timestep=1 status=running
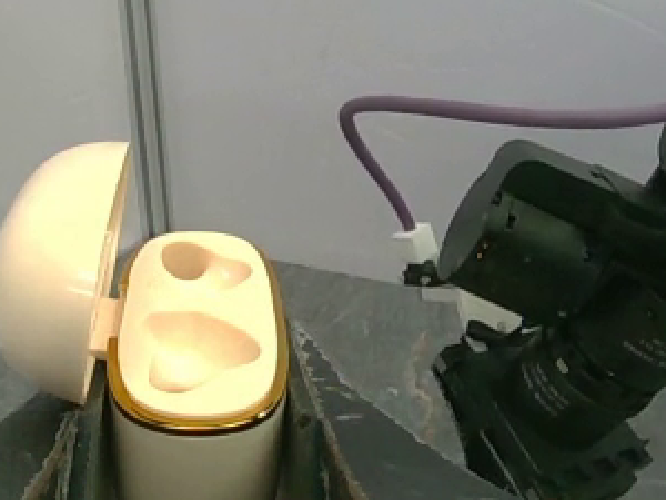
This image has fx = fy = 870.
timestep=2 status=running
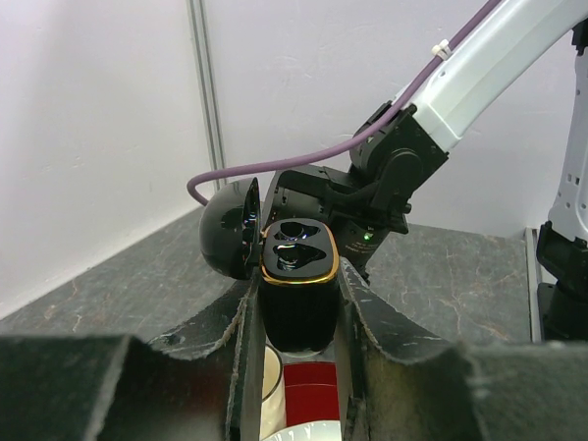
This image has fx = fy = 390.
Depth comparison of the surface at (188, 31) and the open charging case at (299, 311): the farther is the surface at (188, 31).
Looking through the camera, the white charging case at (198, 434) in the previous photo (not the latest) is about 3.9 inches away.
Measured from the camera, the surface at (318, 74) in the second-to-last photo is 34.7 inches away.
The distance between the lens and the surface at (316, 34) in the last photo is 30.5 inches.
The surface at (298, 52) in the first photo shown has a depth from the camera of 34.8 inches.
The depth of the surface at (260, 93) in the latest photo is 34.8 inches.
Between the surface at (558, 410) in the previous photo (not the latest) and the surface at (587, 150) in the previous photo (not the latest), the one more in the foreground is the surface at (558, 410) in the previous photo (not the latest).
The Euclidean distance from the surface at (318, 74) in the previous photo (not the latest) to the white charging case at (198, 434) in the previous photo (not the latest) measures 31.8 inches.
